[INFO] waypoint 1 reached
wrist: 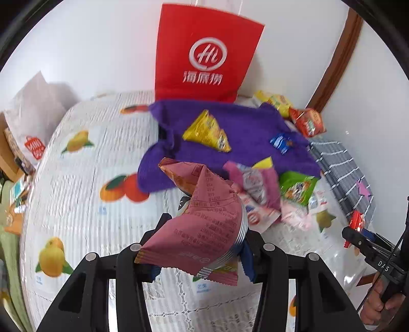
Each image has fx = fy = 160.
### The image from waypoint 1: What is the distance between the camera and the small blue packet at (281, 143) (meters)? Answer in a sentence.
The camera is 0.334 m from the small blue packet at (281, 143).

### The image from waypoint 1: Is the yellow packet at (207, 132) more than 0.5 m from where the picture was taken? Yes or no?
no

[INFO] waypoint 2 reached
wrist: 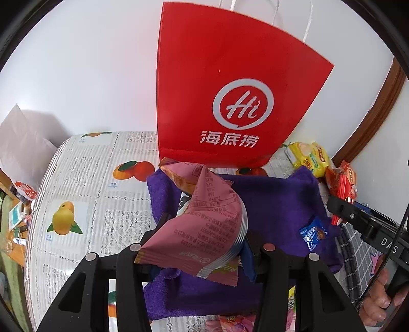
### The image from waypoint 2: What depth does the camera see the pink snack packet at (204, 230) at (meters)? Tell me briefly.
Approximately 0.074 m.

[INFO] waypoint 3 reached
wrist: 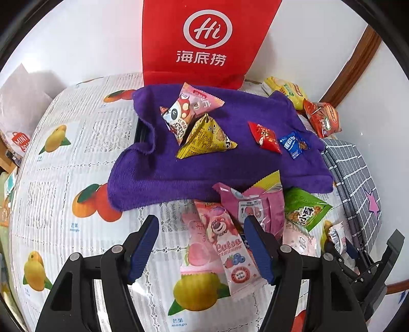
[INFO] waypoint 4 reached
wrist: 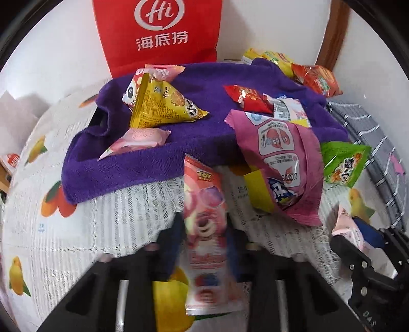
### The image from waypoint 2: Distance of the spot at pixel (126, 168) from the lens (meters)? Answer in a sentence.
I'd say 0.280 m.

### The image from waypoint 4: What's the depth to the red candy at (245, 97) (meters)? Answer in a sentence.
Its depth is about 0.185 m.

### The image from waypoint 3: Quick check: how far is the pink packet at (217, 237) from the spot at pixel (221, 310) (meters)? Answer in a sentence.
The distance is about 0.102 m.

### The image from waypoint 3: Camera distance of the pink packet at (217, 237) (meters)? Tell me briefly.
0.136 m, roughly.

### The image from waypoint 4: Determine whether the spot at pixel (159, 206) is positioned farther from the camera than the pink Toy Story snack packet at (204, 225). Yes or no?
yes

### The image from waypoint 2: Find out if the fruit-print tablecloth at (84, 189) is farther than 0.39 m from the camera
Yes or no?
no

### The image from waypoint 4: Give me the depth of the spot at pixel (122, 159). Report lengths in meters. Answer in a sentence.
The depth is 0.115 m.

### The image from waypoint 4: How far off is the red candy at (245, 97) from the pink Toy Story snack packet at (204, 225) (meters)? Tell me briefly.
0.171 m or so.

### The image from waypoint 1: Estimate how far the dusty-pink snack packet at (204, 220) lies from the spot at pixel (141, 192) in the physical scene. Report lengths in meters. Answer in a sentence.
That's roughly 0.171 m.

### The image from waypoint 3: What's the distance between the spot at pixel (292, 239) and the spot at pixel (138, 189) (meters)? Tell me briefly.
About 0.203 m.

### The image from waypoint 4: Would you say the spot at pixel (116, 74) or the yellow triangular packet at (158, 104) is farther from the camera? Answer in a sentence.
The spot at pixel (116, 74) is the more distant one.

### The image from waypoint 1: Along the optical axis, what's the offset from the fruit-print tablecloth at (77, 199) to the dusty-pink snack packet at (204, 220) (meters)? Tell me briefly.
Close to -0.114 m.

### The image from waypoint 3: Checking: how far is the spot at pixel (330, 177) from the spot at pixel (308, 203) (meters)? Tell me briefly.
About 0.116 m.

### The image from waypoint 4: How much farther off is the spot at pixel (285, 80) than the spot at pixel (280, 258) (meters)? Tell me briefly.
Just about 0.158 m.

